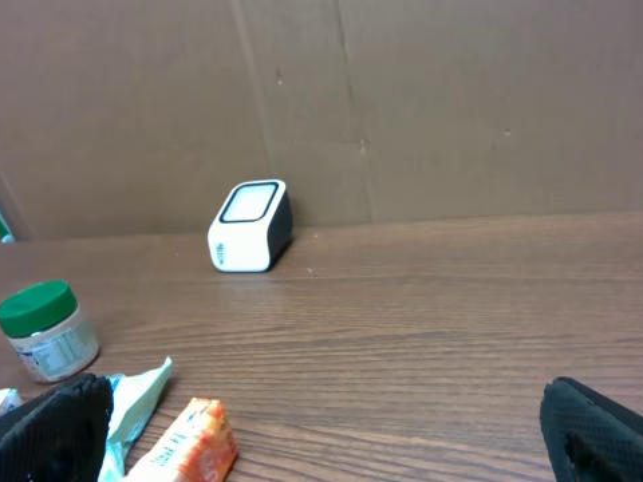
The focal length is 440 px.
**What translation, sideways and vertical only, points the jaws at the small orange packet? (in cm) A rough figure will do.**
9 left, 16 down

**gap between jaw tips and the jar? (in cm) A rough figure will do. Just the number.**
42

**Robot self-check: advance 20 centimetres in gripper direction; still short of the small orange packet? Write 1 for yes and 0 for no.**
0

